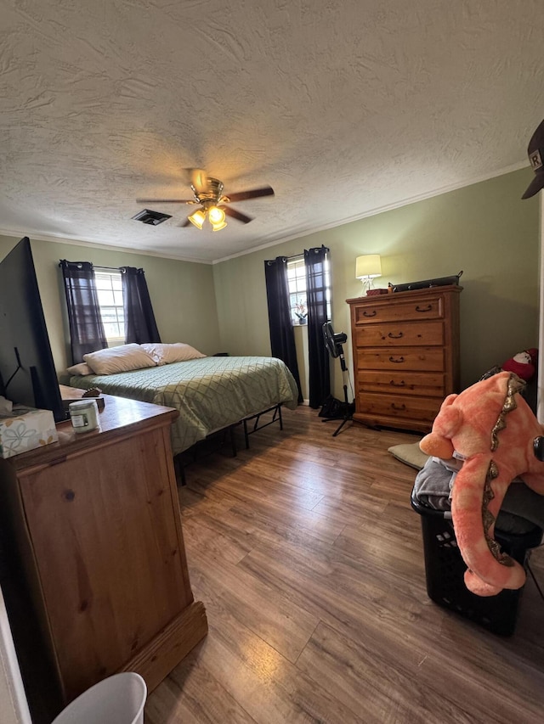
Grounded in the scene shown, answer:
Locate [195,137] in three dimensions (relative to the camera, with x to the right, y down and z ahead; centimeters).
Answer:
(-47, -137, 171)

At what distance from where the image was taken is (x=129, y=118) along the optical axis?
1.52m

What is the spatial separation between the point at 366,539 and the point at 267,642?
2.30 feet

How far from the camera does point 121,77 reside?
1270mm

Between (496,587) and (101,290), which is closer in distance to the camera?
(496,587)

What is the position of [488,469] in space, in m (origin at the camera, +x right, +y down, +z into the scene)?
(0.72, 0.36, 0.93)

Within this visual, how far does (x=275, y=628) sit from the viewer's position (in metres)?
1.11

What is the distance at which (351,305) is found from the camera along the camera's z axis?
294 cm

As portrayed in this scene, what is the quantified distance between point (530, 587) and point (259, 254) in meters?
4.14

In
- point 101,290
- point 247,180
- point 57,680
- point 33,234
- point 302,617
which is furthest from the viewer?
point 101,290

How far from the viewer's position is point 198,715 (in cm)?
88

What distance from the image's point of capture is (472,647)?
1.00 meters

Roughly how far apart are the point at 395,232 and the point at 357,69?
1.94m

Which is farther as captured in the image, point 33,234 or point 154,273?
point 154,273

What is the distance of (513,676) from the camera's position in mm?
910

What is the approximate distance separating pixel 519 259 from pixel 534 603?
2.52 metres

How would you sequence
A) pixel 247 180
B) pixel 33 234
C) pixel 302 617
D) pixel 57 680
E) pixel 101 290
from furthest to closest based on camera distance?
pixel 101 290 → pixel 33 234 → pixel 247 180 → pixel 302 617 → pixel 57 680

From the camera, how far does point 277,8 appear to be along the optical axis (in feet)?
3.42

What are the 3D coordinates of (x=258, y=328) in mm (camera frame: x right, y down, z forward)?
(-207, -535, 4406)

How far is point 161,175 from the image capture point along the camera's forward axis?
6.88 ft

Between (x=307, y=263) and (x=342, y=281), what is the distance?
1.68ft

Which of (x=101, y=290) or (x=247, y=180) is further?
(x=101, y=290)

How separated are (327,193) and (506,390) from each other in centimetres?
234
